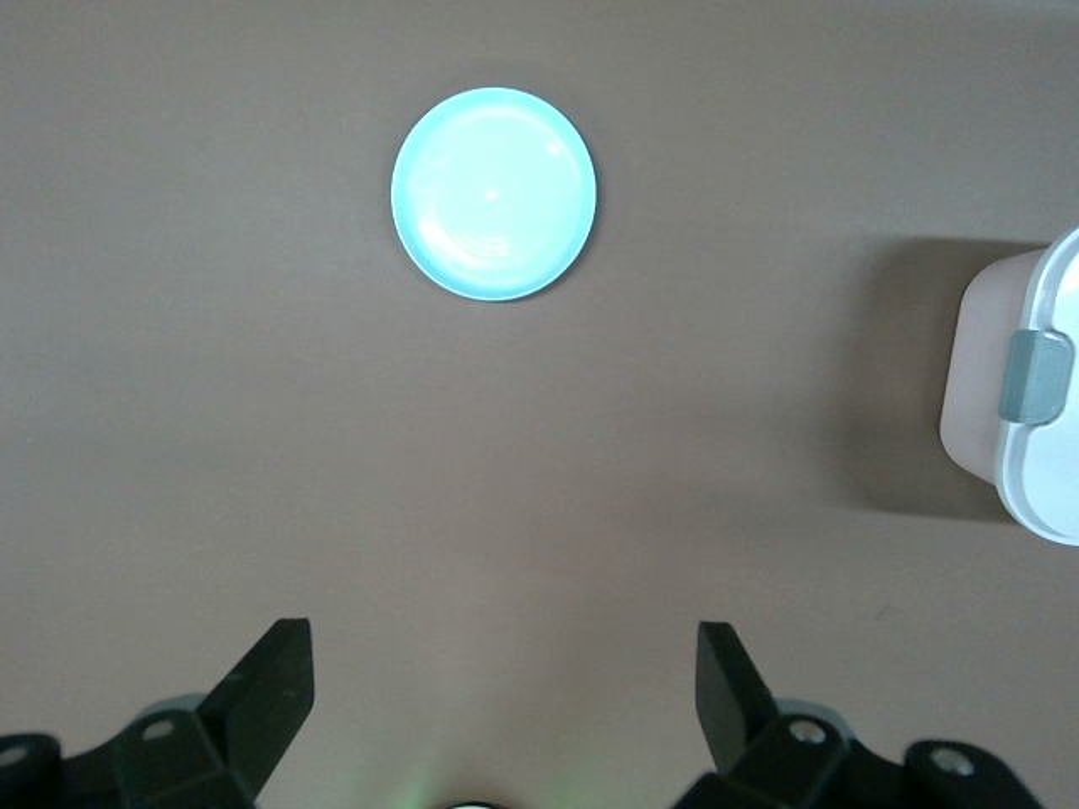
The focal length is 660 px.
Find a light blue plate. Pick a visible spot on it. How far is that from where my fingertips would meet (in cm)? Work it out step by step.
Where the fingertips would meet: pixel (503, 658), depth: about 16.4 cm
Light blue plate: pixel (494, 196), depth: about 59.3 cm
Ahead = object depth - fingertip depth = 59.3 - 16.4 = 42.9 cm
Right of the fingertips: about -3.5 cm
Down from the fingertips: about -25.8 cm
Straight-line distance = sqrt(ahead^2 + right^2 + down^2) = sqrt(42.9^2 + (-3.5)^2 + (-25.8)^2) = 50.2 cm
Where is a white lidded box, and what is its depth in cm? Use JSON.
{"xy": [1029, 388], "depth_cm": 44.7}
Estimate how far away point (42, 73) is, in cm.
60.8
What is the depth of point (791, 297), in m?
0.601
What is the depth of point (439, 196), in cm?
59.5
